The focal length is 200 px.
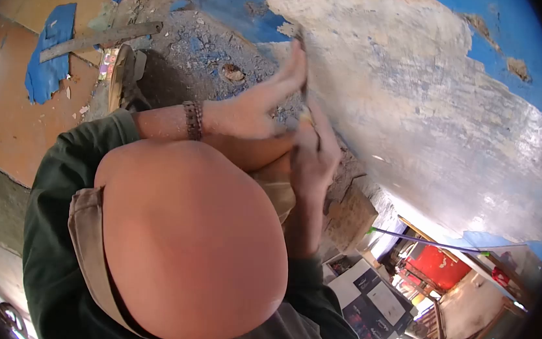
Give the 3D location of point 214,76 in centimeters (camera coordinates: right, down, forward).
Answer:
(-12.4, -20.4, 39.5)

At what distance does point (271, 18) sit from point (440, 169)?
442mm

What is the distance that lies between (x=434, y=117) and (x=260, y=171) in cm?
35.9

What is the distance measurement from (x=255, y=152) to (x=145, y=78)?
283 mm

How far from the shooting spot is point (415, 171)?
17.74 inches

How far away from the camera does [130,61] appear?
254 mm

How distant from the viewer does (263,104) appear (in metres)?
0.233

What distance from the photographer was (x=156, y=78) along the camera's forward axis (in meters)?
0.335

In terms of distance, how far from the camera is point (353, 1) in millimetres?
127

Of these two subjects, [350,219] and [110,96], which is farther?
[350,219]

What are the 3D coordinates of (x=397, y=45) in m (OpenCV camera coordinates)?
(0.135, -0.124, 0.148)

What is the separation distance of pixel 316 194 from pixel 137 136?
0.723 feet

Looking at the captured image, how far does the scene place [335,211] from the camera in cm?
100.9

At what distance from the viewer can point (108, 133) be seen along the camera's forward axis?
0.506 ft

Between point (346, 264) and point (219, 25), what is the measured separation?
5.414 feet

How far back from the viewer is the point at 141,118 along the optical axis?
18.6cm

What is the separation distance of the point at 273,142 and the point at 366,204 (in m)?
0.699

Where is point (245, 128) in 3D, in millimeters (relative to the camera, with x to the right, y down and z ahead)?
(-29, -47, 227)

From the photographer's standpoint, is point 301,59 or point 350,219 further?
point 350,219

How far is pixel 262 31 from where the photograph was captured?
29.4 cm
